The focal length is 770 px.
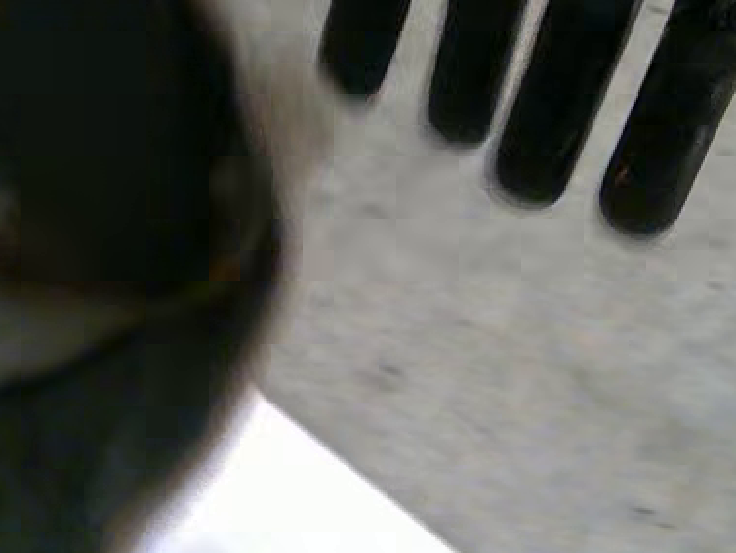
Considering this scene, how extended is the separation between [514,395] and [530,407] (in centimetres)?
1.3

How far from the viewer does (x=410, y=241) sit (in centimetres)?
56.0

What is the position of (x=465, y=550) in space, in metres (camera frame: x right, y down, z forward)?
(0.072, 0.199, 0.569)

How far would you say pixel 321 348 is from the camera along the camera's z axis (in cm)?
58.8

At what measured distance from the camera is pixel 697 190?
0.50 m

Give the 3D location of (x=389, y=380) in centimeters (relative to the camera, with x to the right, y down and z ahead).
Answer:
(1.6, 7.6, 57.4)

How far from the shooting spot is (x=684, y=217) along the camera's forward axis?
50.4cm

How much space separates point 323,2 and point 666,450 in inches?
15.78

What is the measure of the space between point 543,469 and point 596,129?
0.790ft

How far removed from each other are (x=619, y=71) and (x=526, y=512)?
0.32 metres

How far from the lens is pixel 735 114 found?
489 millimetres

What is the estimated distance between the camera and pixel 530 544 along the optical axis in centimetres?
55.5

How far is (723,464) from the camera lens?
20.15 inches

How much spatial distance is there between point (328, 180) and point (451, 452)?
8.62 inches

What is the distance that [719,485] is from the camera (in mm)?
514

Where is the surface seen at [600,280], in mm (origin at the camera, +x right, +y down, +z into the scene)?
(159, 2, 524)

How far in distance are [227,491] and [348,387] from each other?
147 mm

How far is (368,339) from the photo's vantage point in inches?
22.70
